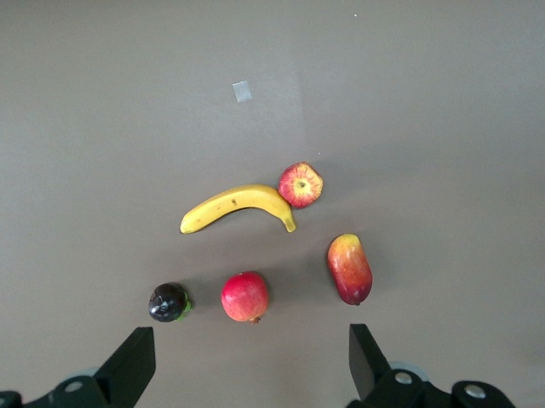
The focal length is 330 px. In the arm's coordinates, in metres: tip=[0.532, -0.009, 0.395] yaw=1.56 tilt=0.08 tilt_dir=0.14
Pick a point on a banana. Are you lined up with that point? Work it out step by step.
Banana: pixel (239, 205)
Spot straight below the gripper: (265, 208)
Offset right in the picture ≈ -0.041 m
Offset up in the picture ≈ 0.007 m
Picture right, in the arm's axes = (cos(yaw), sin(yaw)) = (cos(1.56), sin(1.56)) = (0.011, 1.000)
Picture up, in the arm's axes = (-sin(yaw), cos(yaw)) = (-1.000, 0.011)
Move = offset right × picture right + offset up × picture up = -0.041 × (0.011, 1.000) + 0.007 × (-1.000, 0.011) = (-0.007, -0.041) m
Target = tip + move = (0.532, -0.009) + (-0.007, -0.041) = (0.525, -0.050) m
Distance to move = √((-0.007)² + (-0.041)²) = 0.042 m
Lined up (within 0.02 m)? 0.042 ≥ 0.02, so no
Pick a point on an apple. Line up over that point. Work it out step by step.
Apple: pixel (300, 184)
Spot straight below the gripper: (265, 208)
Offset right in the picture ≈ 0.054 m
Offset up in the picture ≈ 0.041 m
Picture right, in the arm's axes = (cos(yaw), sin(yaw)) = (cos(1.56), sin(1.56)) = (0.011, 1.000)
Picture up, in the arm's axes = (-sin(yaw), cos(yaw)) = (-1.000, 0.011)
Move = offset right × picture right + offset up × picture up = 0.054 × (0.011, 1.000) + 0.041 × (-1.000, 0.011) = (-0.040, 0.054) m
Target = tip + move = (0.532, -0.009) + (-0.040, 0.054) = (0.492, 0.045) m
Distance to move = √((-0.040)² + 0.054²) = 0.067 m
Lined up before moving (within 0.02 m)? 0.067 ≥ 0.02, so no
